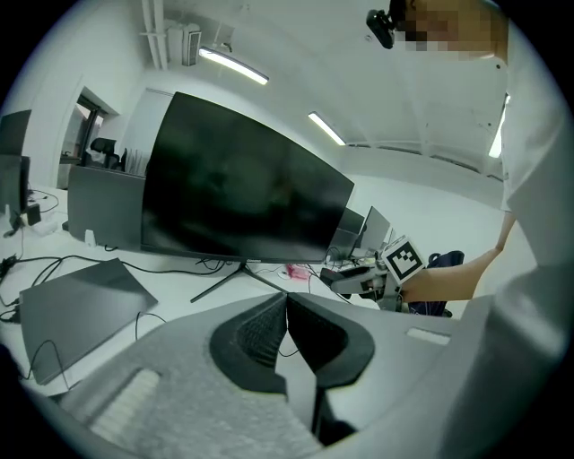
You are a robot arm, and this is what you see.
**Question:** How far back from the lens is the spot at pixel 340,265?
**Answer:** 93.1 cm from the camera.

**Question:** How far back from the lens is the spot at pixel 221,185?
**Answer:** 28.3 cm from the camera.

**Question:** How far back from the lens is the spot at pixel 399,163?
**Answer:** 286.4 cm from the camera.

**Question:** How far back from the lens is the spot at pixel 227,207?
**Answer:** 30.9 cm from the camera.

